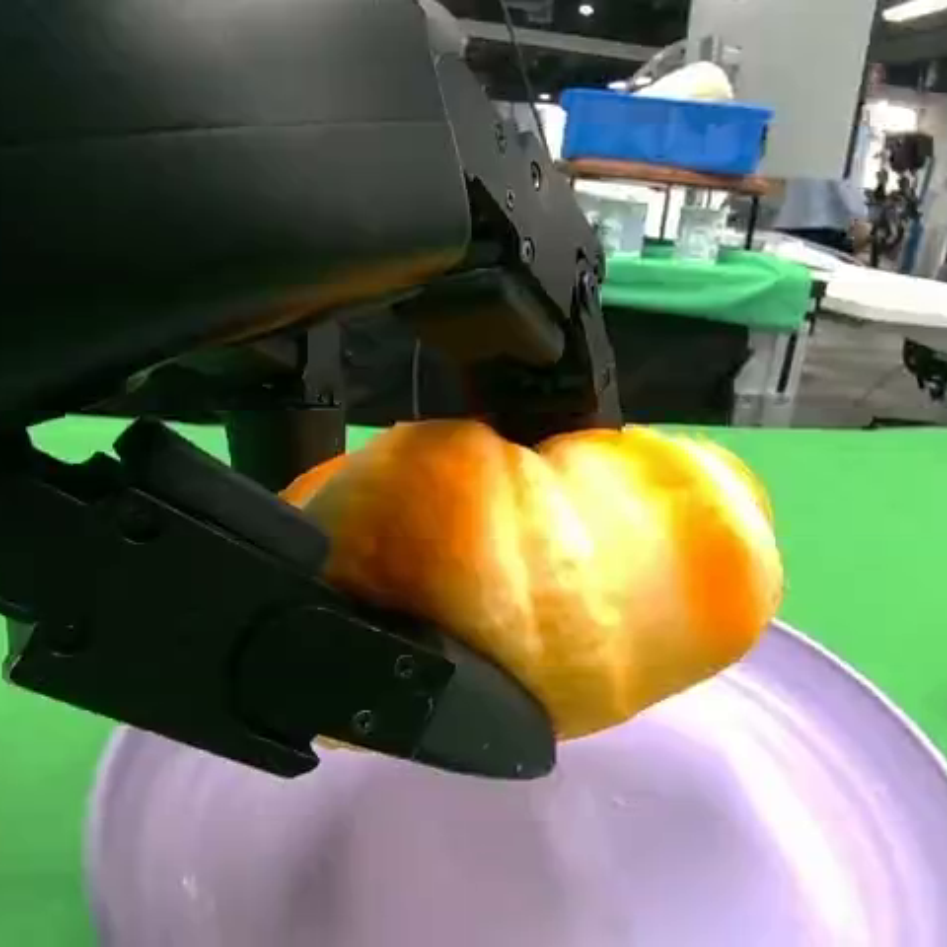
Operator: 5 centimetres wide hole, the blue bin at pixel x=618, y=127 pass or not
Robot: no
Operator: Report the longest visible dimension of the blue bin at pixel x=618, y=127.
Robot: approximately 23.3 centimetres
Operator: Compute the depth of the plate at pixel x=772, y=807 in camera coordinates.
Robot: approximately 19.7 centimetres
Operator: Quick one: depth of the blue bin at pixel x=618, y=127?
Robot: approximately 90.4 centimetres
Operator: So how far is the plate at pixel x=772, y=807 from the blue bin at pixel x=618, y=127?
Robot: approximately 86.6 centimetres
